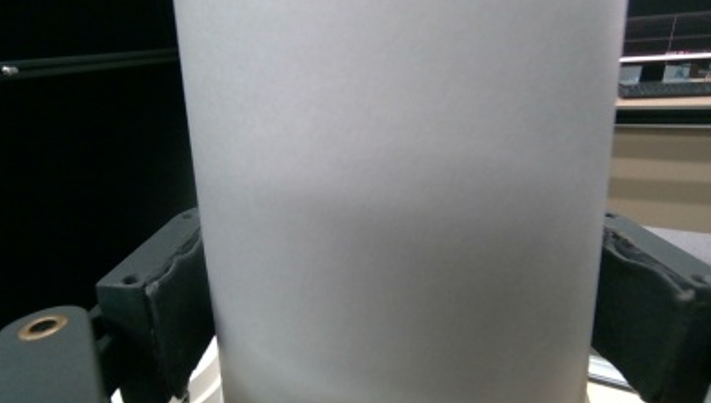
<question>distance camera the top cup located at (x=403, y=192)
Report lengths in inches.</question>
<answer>roughly 1.9 in</answer>
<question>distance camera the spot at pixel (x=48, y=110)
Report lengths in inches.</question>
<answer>roughly 37.5 in</answer>
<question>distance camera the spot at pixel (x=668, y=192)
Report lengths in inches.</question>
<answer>roughly 50.6 in</answer>
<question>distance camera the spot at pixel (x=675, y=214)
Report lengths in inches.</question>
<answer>roughly 51.2 in</answer>
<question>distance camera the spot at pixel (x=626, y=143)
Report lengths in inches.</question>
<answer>roughly 50.6 in</answer>
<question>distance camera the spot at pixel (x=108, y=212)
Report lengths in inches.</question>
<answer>roughly 43.8 in</answer>
